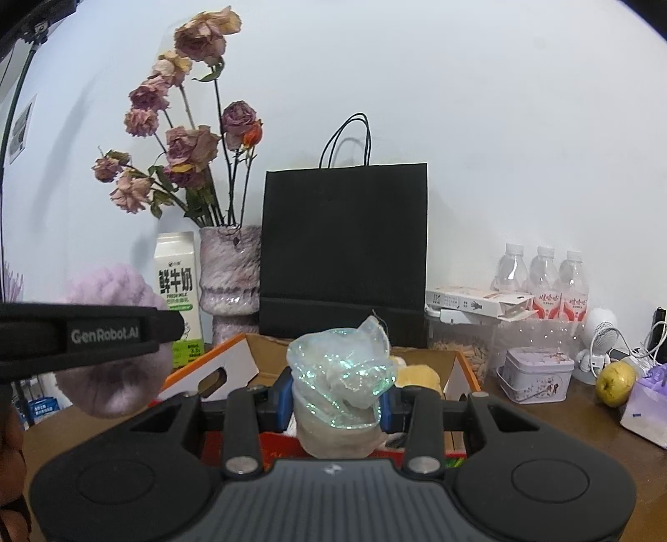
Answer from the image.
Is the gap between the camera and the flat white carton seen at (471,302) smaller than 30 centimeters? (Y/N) N
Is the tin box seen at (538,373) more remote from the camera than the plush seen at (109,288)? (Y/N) Y
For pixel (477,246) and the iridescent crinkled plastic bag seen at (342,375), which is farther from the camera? In terms of distance to the camera, between pixel (477,246) and the iridescent crinkled plastic bag seen at (342,375) the larger belongs to pixel (477,246).
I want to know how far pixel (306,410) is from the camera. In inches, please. The depth of pixel (306,410) is 4.4 inches.
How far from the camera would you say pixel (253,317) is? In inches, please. Looking through the camera, pixel (253,317) is about 20.3 inches away.
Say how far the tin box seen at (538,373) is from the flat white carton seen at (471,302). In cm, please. The actual distance between the tin box seen at (538,373) and the flat white carton seen at (471,302) is close to 14.9 centimeters.
